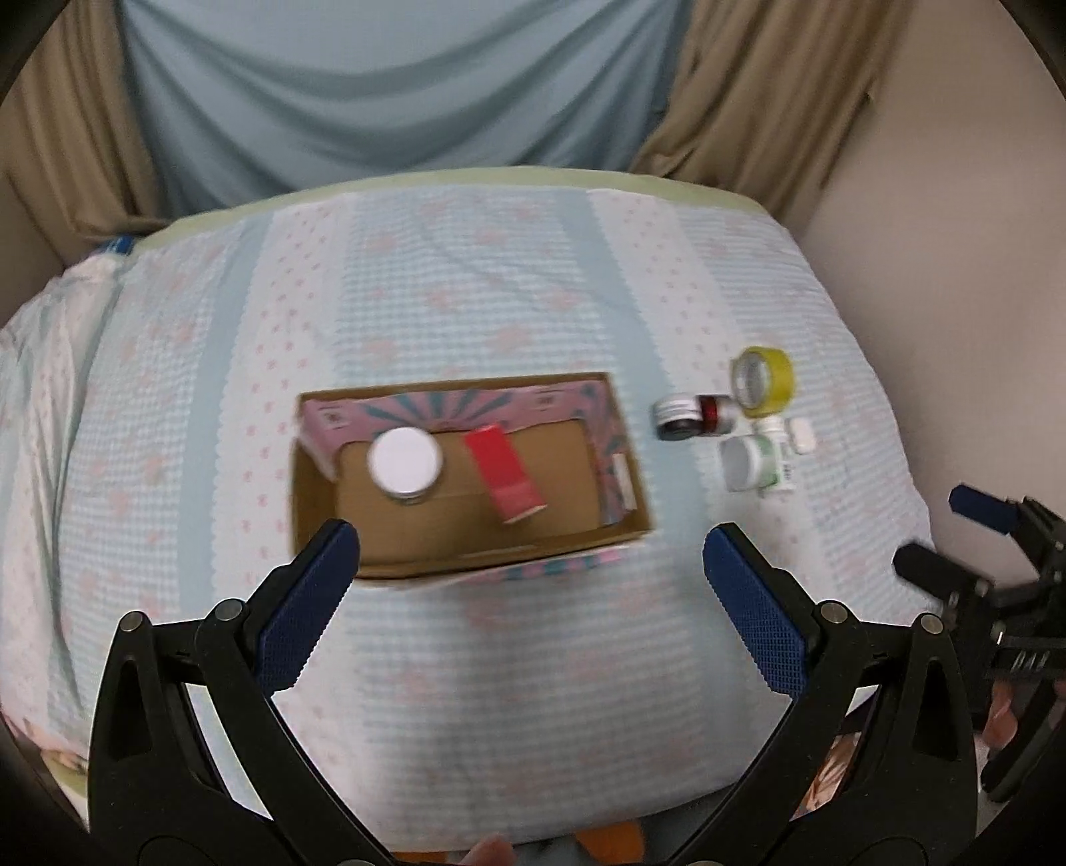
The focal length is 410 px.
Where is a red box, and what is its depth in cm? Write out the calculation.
Pixel: (505, 478)
Endpoints: (476, 429), (527, 517)
Size in pixels = √((527 − 476)² + (517 − 429)²) = 102 px
True size ≈ 10.9 cm
Distance from the camera = focal length × true size / size in pixels = 410 × 10.9 / 102 = 43.8 cm
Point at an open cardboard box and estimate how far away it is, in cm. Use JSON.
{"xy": [620, 460], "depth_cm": 39.3}
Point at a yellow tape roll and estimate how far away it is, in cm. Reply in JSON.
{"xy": [763, 382], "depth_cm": 49.9}
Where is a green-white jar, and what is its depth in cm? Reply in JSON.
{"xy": [750, 461], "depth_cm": 45.6}
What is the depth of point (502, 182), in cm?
69.4
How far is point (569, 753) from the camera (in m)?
0.32
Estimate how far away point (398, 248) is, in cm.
59.1
